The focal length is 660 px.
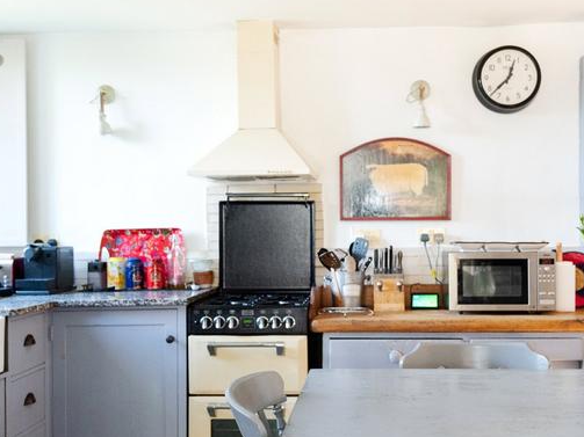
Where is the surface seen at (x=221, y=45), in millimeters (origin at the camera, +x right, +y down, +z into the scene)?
(-425, -1057, 4056)

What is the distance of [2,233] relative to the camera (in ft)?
13.4

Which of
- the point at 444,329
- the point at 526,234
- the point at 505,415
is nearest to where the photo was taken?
the point at 505,415

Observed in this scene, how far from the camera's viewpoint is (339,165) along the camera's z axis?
13.0 ft

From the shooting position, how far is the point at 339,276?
12.1ft

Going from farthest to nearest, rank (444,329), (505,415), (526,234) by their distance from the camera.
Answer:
(526,234) → (444,329) → (505,415)

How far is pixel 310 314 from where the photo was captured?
3.44 meters

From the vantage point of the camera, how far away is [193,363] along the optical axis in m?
3.33

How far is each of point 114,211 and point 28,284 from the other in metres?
0.66

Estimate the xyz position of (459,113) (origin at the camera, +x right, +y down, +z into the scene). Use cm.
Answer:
(101, -63, 388)

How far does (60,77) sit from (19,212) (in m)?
0.87

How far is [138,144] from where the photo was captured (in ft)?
13.5

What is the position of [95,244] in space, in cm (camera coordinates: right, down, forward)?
(-120, 16, 415)

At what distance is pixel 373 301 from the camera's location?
145 inches

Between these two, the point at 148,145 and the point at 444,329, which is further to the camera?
the point at 148,145

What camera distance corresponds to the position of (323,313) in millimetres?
3506

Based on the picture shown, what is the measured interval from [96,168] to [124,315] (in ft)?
3.82

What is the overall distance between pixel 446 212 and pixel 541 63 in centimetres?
106

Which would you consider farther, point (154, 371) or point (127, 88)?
point (127, 88)

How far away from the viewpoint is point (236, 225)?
4.02 m

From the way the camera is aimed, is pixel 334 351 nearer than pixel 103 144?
Yes

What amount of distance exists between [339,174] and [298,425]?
2443mm

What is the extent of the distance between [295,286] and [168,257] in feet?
2.57
